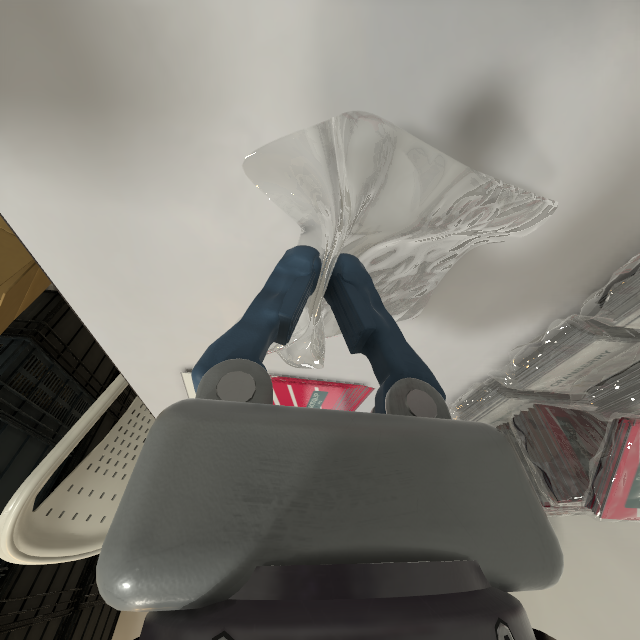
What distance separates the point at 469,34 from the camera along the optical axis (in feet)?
0.36

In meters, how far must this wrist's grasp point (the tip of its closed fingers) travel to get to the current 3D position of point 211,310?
0.14

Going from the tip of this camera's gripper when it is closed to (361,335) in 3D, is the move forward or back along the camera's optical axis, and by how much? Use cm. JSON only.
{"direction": "back", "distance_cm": 2.8}

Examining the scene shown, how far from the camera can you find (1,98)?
0.399 ft

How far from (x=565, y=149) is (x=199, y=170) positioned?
0.20 m

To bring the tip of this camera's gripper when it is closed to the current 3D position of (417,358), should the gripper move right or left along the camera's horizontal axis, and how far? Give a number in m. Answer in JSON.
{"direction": "right", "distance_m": 0.032}

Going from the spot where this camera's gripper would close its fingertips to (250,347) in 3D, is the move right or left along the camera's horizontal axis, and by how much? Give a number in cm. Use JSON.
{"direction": "left", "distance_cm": 2.0}

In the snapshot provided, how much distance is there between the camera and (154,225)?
169mm

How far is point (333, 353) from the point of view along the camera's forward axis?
279 millimetres

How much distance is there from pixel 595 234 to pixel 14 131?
345 millimetres

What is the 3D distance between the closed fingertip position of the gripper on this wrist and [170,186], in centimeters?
10.6

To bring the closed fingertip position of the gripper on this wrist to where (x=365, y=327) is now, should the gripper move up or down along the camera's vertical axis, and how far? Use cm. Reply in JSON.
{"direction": "down", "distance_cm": 2.6}

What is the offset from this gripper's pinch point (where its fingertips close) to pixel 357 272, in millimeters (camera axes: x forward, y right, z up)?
(-14, 15, -4)

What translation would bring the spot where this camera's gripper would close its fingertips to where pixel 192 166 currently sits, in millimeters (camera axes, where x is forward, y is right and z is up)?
(23, -70, 61)

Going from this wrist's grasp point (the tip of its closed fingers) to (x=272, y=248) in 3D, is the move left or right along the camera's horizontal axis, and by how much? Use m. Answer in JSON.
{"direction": "left", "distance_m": 0.034}

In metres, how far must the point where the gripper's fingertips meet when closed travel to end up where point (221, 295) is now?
0.12

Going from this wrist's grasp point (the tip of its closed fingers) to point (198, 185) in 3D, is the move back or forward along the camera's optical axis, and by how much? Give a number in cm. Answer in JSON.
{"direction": "forward", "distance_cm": 3.1}

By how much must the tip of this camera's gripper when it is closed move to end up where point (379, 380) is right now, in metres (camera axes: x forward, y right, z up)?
(-0.029, 0.020, -0.044)

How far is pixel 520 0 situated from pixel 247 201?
0.473 ft

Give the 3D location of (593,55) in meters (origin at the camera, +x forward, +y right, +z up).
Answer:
(0.115, 0.119, 0.115)
